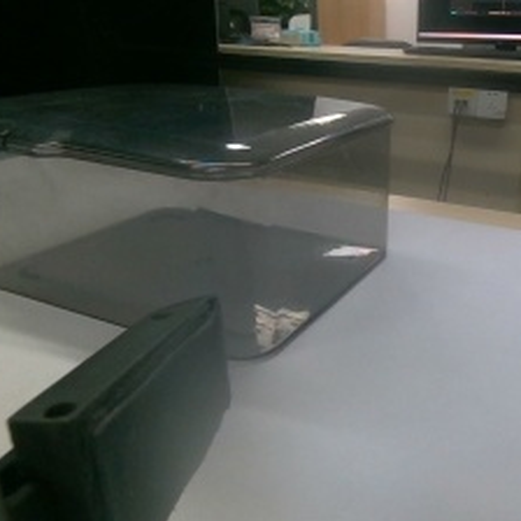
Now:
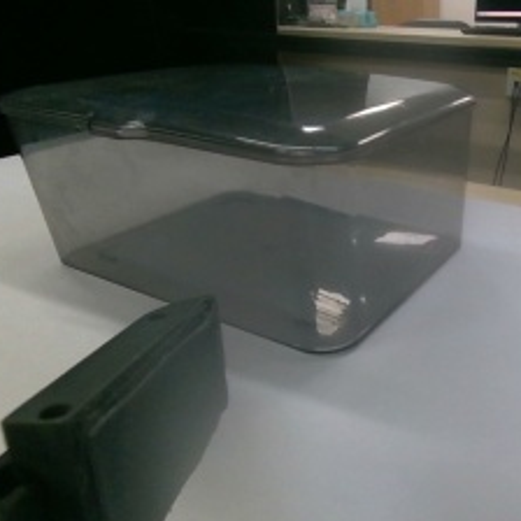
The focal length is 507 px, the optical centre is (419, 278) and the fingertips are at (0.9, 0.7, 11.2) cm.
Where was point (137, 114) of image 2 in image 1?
[54, 132]
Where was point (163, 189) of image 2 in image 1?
[83, 205]
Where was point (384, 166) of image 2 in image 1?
[302, 180]
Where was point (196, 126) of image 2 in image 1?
[111, 144]
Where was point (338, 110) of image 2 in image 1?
[255, 127]
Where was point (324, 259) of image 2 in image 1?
[247, 270]
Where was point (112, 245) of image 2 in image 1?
[33, 263]
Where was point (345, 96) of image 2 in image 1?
[264, 114]
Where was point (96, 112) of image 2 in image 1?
[12, 131]
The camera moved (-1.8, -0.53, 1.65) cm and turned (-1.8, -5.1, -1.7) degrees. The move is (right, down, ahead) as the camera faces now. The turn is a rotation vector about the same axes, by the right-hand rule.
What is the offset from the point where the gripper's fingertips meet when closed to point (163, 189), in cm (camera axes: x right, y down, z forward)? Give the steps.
In image 1: (83, 205)
Lens distortion: small, but the parallax is too slight for a reliable depth
Depth ~ 23.7 cm
Right of the camera = (x - centre x) * depth / focal length = (163 - 419) * 23.7 / 507 = -12.0 cm
Down from the camera = (y - centre y) * depth / focal length = (189 - 278) * 23.7 / 507 = -4.2 cm
Offset = (right, down, depth) - fingertips = (-12.0, -4.2, 23.7) - (0.9, 0.7, 11.2) = (-12.9, -4.9, 12.5) cm
Between the fingers? no
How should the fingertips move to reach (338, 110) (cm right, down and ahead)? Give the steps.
In image 1: (255, 127)
Lens distortion: small
Without the rotation = (255, 127) rotated by (1.8, 5.1, 1.7) degrees = (307, 109)
Parallax in x = 307 - 338 = -31 px
Pixels from centre = 307 - 419 = -112 px
Depth = (focal length * move right - pixels from centre * move ahead) / parallax = (507 * (-1.8) - (-112) * 1.65) / (-31) = (-912.6 - (-184.8)) / (-31) = -727.8 / (-31) = 23.5 cm
Right of the camera = (x - centre x) * depth / focal length = (338 - 419) * 23.5 / 507 = -3.8 cm
Down from the camera = (y - centre y) * depth / focal length = (110 - 278) * 23.5 / 507 = -7.8 cm
Offset = (right, down, depth) - fingertips = (-3.8, -7.8, 23.5) - (0.9, 0.7, 11.2) = (-4.7, -8.5, 12.3) cm
Between the fingers? no
